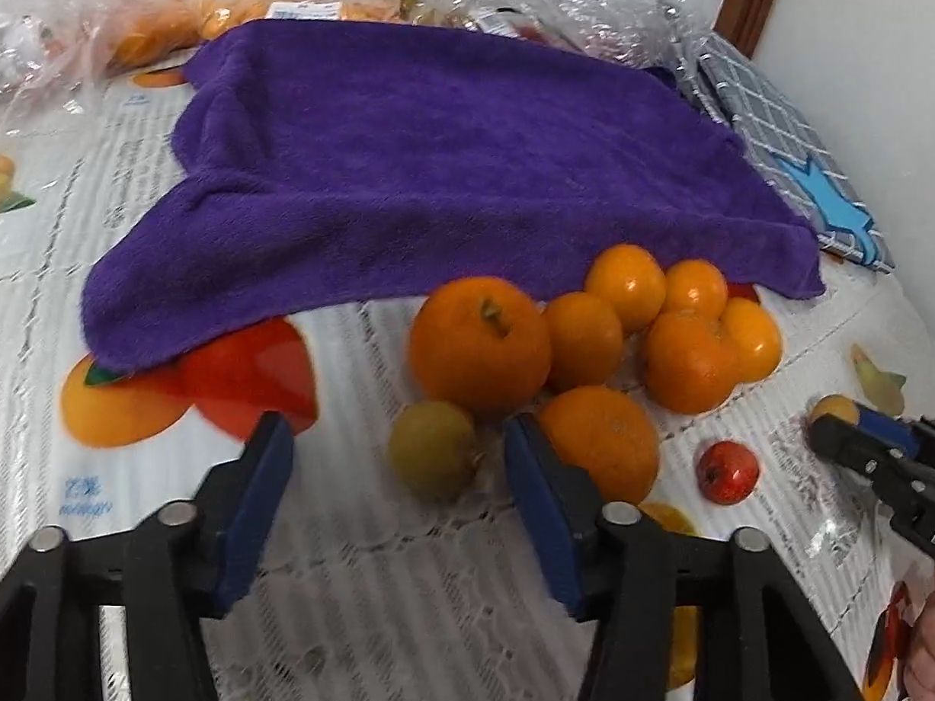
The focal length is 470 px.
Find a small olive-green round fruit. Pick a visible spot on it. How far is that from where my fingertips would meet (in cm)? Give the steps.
Where the fingertips would meet: pixel (397, 424), depth ≈ 13.1 cm
Small olive-green round fruit: pixel (433, 442), depth ≈ 11.2 cm
Forward = object depth − fingertip depth = 11.2 − 13.1 = -1.9 cm
Right of the fingertips ≈ 0.9 cm
Down from the fingertips ≈ 0.0 cm
Distance = √(forward² + right² + down²) = √((-1.9)² + 0.9² + 0.0²) = 2.1 cm
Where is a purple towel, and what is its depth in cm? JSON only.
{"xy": [353, 160], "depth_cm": 21.1}
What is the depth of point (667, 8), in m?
0.31
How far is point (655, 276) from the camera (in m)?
0.15
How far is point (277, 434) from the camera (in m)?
0.10
